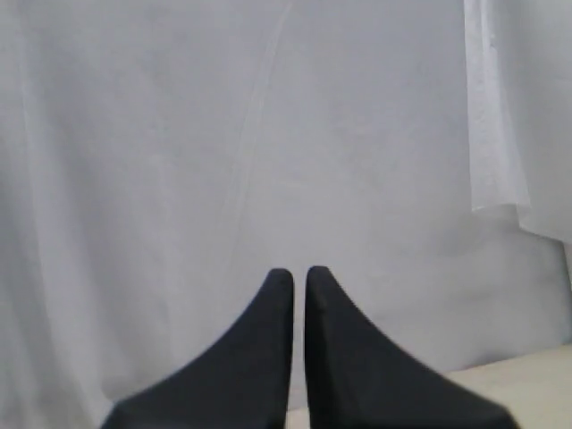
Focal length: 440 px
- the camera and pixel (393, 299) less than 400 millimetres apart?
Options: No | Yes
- No
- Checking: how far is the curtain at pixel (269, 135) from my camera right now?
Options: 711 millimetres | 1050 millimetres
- 711 millimetres
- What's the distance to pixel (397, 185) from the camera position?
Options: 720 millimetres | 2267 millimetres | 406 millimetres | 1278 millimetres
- 720 millimetres
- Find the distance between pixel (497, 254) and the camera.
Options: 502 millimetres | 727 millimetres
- 727 millimetres
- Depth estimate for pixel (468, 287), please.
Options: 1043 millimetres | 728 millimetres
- 728 millimetres
